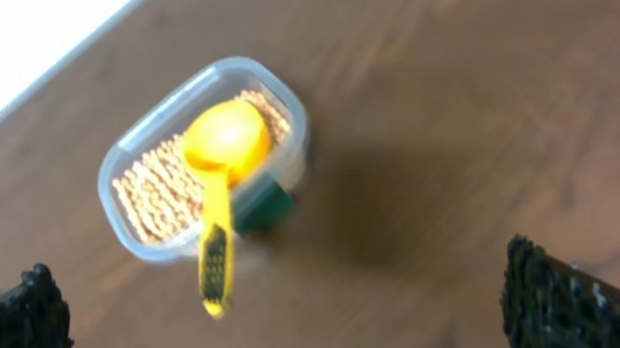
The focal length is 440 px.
Which one is closer to the lens, pixel [389, 209] or pixel [108, 221], in this image?
=> pixel [389, 209]
Tell me if pixel [204, 174] is beyond 20 cm from the camera. Return a boolean.
=> True
Can you tell how far pixel [440, 78] is from the camera? [cm] Leave out the unit.
=> 36.9
